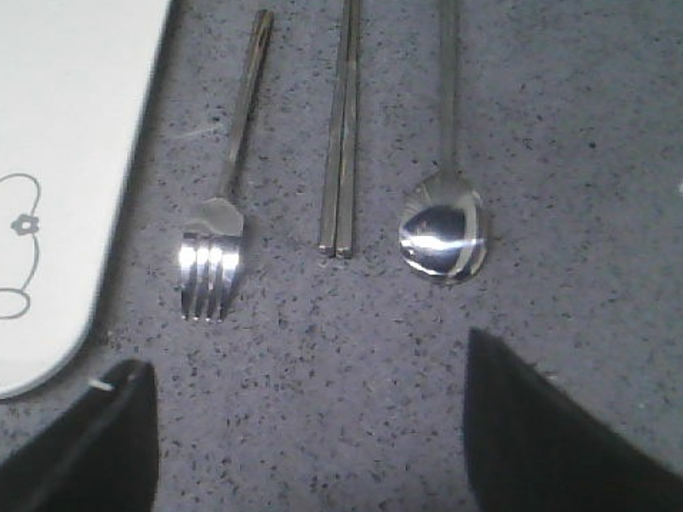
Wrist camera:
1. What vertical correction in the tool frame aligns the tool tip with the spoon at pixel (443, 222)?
37 mm down
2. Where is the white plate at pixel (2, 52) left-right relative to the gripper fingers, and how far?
158 mm left
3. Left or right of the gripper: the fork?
left
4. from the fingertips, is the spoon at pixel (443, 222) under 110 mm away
no
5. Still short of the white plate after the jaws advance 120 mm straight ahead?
yes
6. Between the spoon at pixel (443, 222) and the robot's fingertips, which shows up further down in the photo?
the robot's fingertips
